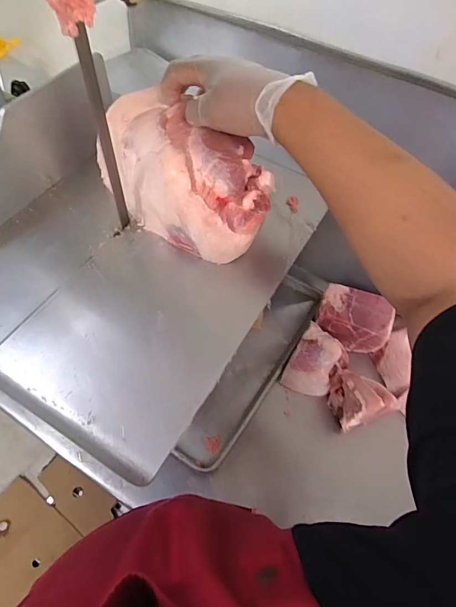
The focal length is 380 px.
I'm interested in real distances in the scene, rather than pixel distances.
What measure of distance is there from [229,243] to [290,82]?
0.155 m

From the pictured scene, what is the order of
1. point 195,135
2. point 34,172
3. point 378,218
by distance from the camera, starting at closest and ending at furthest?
point 378,218 → point 195,135 → point 34,172

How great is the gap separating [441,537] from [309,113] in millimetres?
382

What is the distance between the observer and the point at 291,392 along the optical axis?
2.376 feet

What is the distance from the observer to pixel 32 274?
40.2 centimetres

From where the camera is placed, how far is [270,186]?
38.5 centimetres

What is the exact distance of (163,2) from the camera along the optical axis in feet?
2.055

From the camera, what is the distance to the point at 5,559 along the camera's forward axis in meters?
1.188

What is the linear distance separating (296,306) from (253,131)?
512 millimetres

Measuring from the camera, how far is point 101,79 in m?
0.461

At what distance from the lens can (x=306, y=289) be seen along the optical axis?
2.760ft

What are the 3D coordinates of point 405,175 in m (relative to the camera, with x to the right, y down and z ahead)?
(0.141, -0.102, 0.301)

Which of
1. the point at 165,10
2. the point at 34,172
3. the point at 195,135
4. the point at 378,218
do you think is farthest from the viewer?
the point at 165,10

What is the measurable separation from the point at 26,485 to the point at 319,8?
152.9cm

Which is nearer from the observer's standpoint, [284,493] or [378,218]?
[378,218]

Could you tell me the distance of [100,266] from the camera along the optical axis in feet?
1.346

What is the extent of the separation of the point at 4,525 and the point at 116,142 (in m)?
1.367

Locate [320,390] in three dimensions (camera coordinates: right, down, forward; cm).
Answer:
(17.3, 16.4, 70.9)

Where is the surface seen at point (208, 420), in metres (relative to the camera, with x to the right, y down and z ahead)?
(-0.035, 0.217, 0.696)

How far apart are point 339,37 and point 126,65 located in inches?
14.67

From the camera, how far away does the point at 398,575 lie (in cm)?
33.9

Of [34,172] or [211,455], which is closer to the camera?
[34,172]

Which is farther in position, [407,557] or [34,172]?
[34,172]
